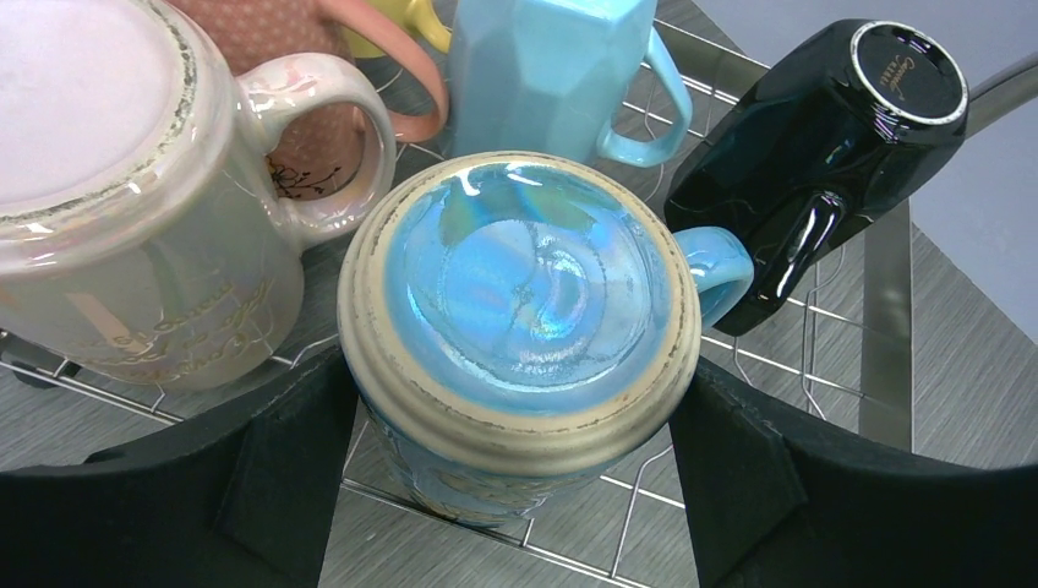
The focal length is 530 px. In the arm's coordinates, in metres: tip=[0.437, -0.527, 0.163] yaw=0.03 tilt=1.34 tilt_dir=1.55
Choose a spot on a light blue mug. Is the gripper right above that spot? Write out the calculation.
Light blue mug: at (524, 312)
Going straight down, the gripper lands at: (510, 360)
Error right in the picture ~ -0.005 m, after correcting for the viewing angle (in raw pixels, the point is right of the landing spot)
Error up in the picture ~ -0.004 m
Picture right, in the arm's axes = (cos(yaw), sin(yaw)) = (cos(0.03), sin(0.03)) = (1.000, 0.030)
Picture up, in the arm's axes = (-sin(yaw), cos(yaw)) = (-0.030, 1.000)
Move = error right * picture right + error up * picture up = -0.005 * (1.000, 0.030) + (-0.004) * (-0.030, 1.000) = (-0.005, -0.004) m
Goal = tip + move = (0.437, -0.527) + (-0.005, -0.004) = (0.432, -0.531) m
Distance to move = sqrt((-0.005)**2 + (-0.004)**2) = 0.006 m
Lined up (within 0.02 m)? 0.006 < 0.02, so yes
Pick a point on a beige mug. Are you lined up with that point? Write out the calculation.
Beige mug: at (153, 238)
Going straight down, the gripper lands at: (510, 360)
Error right in the picture ~ -0.086 m
Error up in the picture ~ 0.014 m
Picture right, in the arm's axes = (cos(yaw), sin(yaw)) = (cos(0.03), sin(0.03)) = (1.000, 0.030)
Picture up, in the arm's axes = (-sin(yaw), cos(yaw)) = (-0.030, 1.000)
Move = error right * picture right + error up * picture up = -0.086 * (1.000, 0.030) + 0.014 * (-0.030, 1.000) = (-0.086, 0.011) m
Goal = tip + move = (0.437, -0.527) + (-0.086, 0.011) = (0.351, -0.516) m
Distance to move = sqrt((-0.086)**2 + 0.011**2) = 0.087 m
Lined up (within 0.02 m)? 0.087 >= 0.02, so no
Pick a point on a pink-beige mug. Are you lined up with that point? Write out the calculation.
Pink-beige mug: at (261, 30)
Going straight down, the gripper lands at: (510, 360)
Error right in the picture ~ -0.082 m
Error up in the picture ~ 0.098 m
Picture right, in the arm's axes = (cos(yaw), sin(yaw)) = (cos(0.03), sin(0.03)) = (1.000, 0.030)
Picture up, in the arm's axes = (-sin(yaw), cos(yaw)) = (-0.030, 1.000)
Move = error right * picture right + error up * picture up = -0.082 * (1.000, 0.030) + 0.098 * (-0.030, 1.000) = (-0.085, 0.096) m
Goal = tip + move = (0.437, -0.527) + (-0.085, 0.096) = (0.352, -0.431) m
Distance to move = sqrt((-0.085)**2 + 0.096**2) = 0.128 m
Lined up (within 0.02 m)? 0.128 >= 0.02, so no
